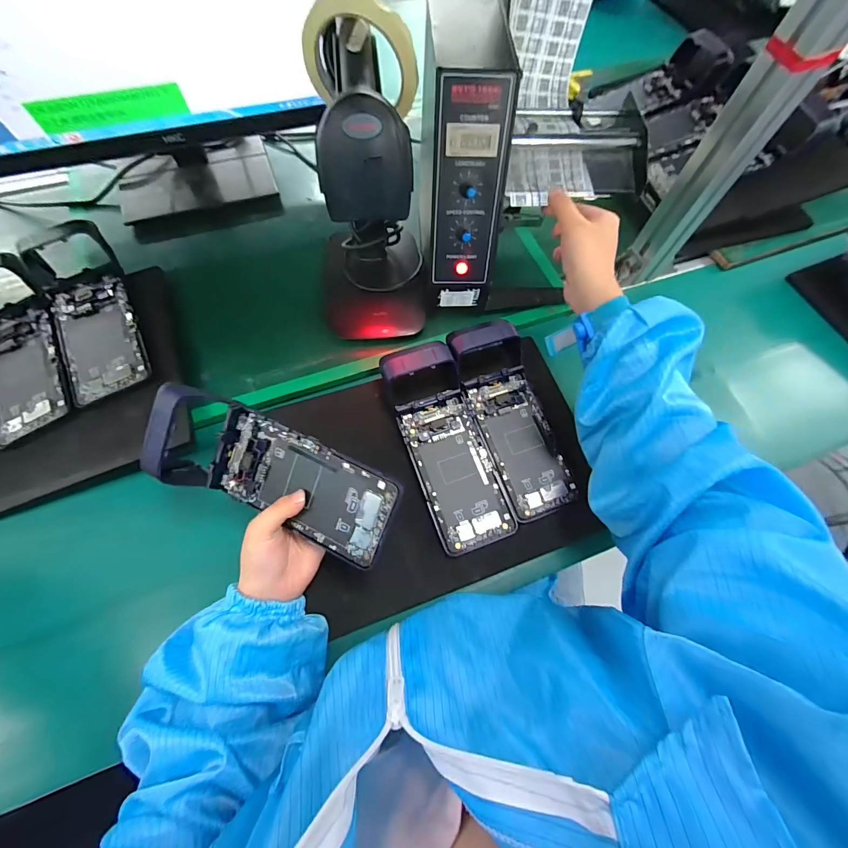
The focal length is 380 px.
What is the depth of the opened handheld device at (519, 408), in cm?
41.5
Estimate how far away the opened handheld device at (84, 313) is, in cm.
42.3
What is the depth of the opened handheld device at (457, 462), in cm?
39.9
